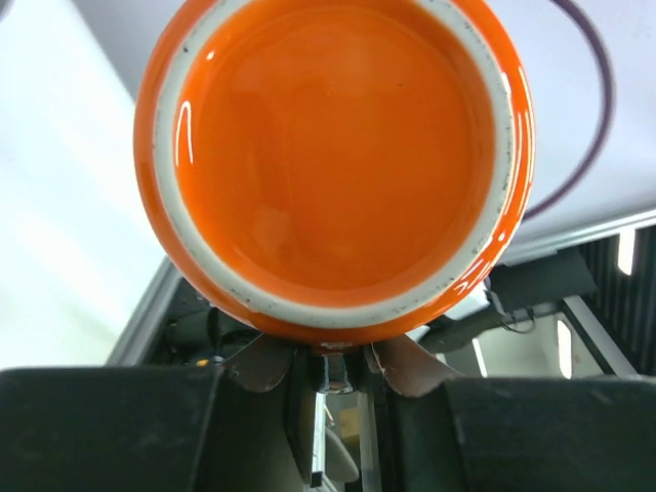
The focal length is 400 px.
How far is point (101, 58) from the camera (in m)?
0.534
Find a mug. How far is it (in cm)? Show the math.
Position in the image: (333, 149)
Edge pixels: (136, 173), (531, 173)
Span in pixels = 531 - 136 = 395 px
True span ≈ 8.1 cm
Distance = focal length × true span / span in pixels = 400 × 8.1 / 395 = 8.2 cm
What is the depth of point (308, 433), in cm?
8.8
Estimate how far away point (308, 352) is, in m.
0.092
